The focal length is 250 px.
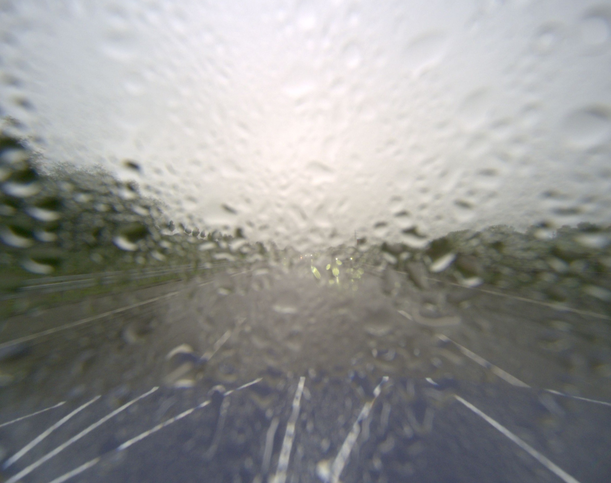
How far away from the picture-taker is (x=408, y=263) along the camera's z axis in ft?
57.9

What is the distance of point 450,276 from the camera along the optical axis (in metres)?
12.1

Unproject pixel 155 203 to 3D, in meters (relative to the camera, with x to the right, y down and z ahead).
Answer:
(-24.27, -6.02, 39.88)

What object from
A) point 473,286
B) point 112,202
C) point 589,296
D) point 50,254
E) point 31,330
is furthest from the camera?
point 112,202

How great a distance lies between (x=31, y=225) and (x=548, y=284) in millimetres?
31939

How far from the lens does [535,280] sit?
7936 mm

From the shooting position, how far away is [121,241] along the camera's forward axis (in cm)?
3234

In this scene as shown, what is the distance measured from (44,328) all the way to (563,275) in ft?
47.5

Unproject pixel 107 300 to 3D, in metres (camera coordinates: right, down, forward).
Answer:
(-7.81, 2.35, 9.48)

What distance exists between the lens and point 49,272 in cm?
1324

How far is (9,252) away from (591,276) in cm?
3356

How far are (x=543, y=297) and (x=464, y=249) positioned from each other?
4819 mm

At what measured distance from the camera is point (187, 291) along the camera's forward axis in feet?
37.2

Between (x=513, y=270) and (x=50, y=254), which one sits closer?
(x=513, y=270)

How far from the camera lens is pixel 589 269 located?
7313 millimetres

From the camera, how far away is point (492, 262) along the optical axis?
10.2m

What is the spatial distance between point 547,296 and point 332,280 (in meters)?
8.38

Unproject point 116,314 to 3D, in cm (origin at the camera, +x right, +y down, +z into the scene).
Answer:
(-557, 217, 706)

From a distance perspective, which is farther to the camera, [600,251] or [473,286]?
[473,286]

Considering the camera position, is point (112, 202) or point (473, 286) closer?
point (473, 286)

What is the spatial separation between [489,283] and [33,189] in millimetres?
29724

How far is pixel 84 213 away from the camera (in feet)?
83.4

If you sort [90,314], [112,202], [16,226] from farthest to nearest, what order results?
[112,202]
[16,226]
[90,314]
